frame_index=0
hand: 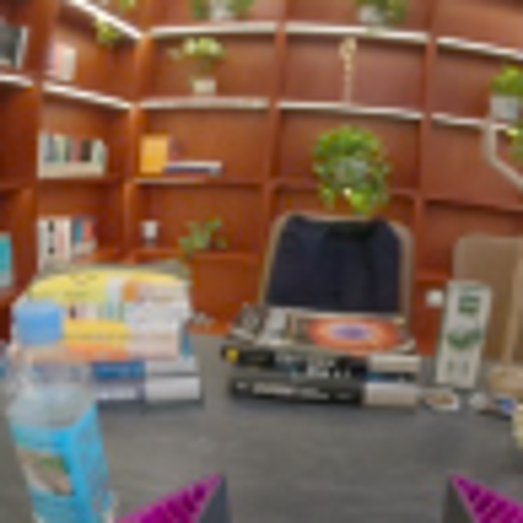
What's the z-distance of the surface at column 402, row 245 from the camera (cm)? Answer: 112.0 centimetres
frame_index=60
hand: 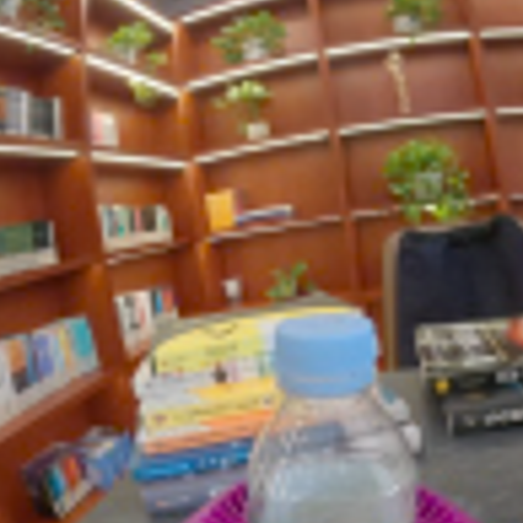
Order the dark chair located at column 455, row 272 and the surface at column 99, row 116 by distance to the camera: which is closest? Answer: the dark chair located at column 455, row 272
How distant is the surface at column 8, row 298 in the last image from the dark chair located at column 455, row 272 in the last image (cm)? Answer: 154.1 centimetres
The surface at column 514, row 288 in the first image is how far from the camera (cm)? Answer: 51.1 centimetres
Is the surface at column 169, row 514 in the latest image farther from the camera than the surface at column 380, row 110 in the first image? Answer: no
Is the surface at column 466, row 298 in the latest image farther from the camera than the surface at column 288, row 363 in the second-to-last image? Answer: yes
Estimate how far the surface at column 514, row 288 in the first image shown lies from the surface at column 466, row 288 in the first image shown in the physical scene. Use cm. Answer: 6.4 centimetres
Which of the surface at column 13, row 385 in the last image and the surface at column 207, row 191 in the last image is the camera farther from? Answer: the surface at column 207, row 191 in the last image
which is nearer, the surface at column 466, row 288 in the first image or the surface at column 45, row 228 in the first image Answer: the surface at column 466, row 288 in the first image
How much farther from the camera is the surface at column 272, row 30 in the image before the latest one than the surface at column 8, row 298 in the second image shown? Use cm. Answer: 71.6 centimetres
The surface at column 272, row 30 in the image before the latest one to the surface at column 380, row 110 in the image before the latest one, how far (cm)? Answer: 73.2 centimetres
